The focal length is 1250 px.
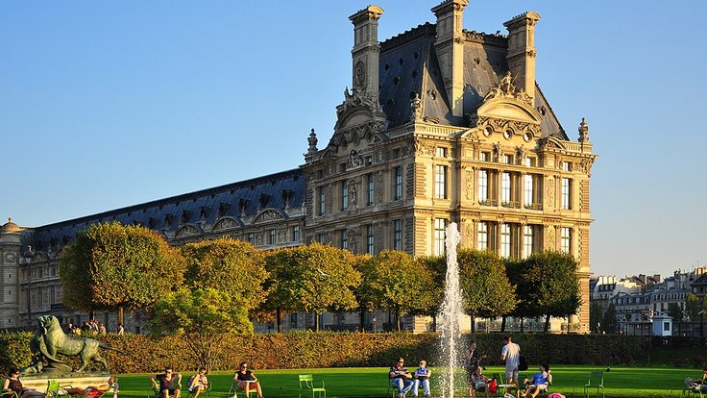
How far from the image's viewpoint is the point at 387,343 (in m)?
67.0

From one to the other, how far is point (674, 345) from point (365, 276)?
19.1m

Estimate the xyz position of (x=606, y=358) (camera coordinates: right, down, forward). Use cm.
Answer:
(1476, 927, 7306)

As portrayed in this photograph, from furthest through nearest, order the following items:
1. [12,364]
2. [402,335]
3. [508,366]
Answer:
1. [402,335]
2. [12,364]
3. [508,366]

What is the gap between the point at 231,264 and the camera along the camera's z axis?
72.1 metres

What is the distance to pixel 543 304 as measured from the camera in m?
79.1

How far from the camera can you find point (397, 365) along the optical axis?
135ft

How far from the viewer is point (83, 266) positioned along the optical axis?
71.0 m

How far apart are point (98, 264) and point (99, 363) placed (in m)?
24.9

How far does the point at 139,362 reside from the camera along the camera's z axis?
196ft

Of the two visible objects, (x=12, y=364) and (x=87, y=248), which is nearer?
(x=12, y=364)

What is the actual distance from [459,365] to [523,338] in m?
9.29

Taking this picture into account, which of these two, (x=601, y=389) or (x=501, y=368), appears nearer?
(x=601, y=389)

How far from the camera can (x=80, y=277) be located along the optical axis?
2805 inches

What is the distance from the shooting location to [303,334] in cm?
6444

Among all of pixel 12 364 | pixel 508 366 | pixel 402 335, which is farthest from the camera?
pixel 402 335

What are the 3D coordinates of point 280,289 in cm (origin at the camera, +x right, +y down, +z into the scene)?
(-428, 536, 7400)

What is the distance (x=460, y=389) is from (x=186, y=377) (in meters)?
13.3

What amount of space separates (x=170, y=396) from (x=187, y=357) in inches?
905

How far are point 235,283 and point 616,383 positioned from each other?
28332mm

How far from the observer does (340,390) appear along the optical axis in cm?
4375

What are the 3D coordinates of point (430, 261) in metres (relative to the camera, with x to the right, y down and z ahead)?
(4.81, 3.91, 77.88)

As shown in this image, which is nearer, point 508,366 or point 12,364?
point 508,366
